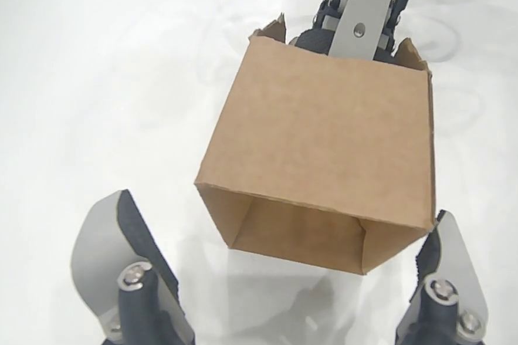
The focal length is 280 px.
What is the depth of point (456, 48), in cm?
26.0
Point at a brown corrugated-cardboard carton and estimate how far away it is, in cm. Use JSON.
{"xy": [318, 167], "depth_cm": 10.6}
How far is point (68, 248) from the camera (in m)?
0.159
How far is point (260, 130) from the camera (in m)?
0.114
